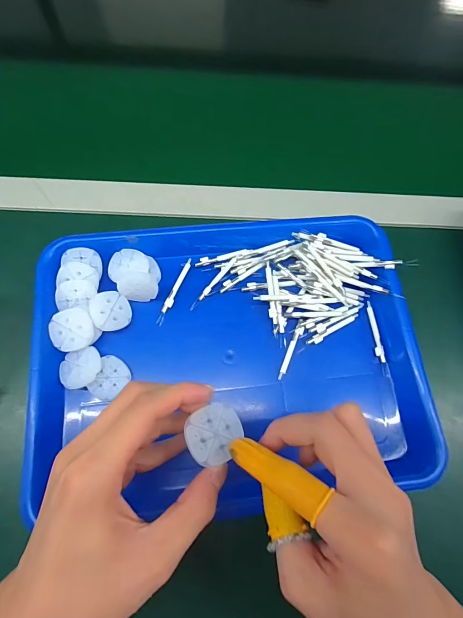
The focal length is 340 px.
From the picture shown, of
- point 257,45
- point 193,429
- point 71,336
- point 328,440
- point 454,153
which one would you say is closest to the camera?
point 328,440

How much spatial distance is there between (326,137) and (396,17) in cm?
204.1

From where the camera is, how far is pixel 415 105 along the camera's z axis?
2.161 ft

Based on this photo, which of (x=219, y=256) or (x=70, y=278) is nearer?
(x=70, y=278)

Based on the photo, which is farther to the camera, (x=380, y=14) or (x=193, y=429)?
(x=380, y=14)

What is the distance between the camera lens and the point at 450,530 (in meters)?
0.298

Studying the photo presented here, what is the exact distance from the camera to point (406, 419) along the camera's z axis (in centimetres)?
30.1

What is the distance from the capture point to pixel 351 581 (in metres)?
0.158

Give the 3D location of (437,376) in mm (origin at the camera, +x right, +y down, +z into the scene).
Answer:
(196, 64, 325)

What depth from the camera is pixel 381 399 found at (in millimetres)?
314

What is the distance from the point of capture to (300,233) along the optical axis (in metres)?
0.336

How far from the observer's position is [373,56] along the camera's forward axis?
2.230 meters

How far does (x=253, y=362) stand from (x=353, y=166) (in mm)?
615

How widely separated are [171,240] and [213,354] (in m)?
0.123

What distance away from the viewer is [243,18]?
1.820 metres

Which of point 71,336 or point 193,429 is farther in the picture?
point 71,336

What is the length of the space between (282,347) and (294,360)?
0.016 metres

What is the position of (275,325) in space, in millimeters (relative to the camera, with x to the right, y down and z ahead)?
(41, 15, 318)

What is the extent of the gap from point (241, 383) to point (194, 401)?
10.9cm

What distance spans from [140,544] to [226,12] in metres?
2.321

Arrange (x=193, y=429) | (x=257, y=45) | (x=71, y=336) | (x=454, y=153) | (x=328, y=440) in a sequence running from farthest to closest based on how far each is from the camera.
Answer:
1. (x=257, y=45)
2. (x=454, y=153)
3. (x=71, y=336)
4. (x=193, y=429)
5. (x=328, y=440)

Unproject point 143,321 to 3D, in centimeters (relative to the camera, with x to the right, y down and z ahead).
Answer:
(-8.0, 1.1, 31.4)

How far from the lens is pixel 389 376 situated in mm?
315
